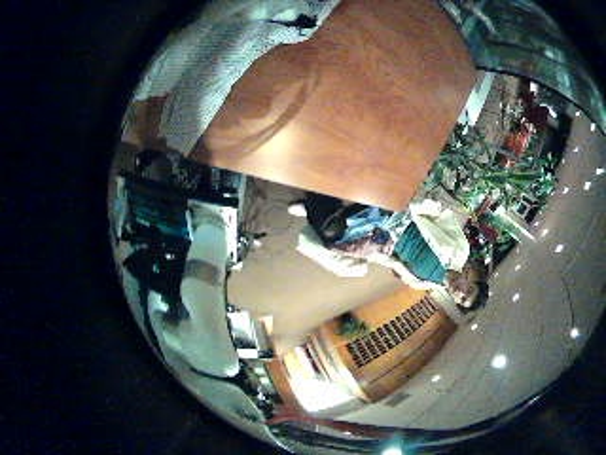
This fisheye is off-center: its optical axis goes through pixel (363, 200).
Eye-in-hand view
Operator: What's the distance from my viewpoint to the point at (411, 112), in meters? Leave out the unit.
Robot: 0.292
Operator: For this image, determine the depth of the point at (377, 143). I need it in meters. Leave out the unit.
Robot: 0.296
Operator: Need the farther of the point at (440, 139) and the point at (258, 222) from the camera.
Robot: point at (258, 222)
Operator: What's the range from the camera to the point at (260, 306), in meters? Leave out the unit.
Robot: 1.561
